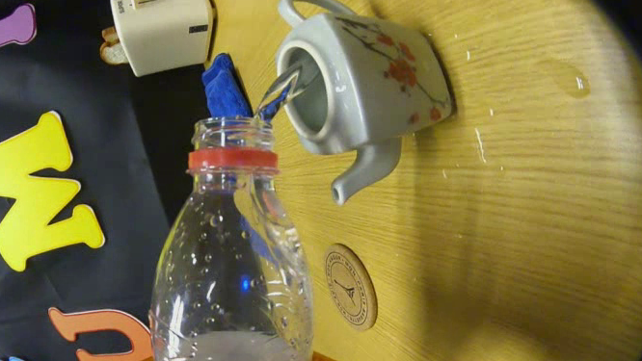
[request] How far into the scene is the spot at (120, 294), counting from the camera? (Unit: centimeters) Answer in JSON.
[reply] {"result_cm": 52}
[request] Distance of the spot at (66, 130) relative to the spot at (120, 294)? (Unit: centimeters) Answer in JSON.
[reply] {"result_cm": 43}
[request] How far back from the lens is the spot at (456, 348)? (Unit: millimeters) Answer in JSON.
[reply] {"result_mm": 174}
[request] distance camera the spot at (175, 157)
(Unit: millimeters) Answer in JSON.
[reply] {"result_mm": 562}
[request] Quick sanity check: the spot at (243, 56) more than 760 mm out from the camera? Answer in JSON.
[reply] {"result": false}
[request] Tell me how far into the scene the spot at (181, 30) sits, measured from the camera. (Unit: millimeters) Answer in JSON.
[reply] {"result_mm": 385}
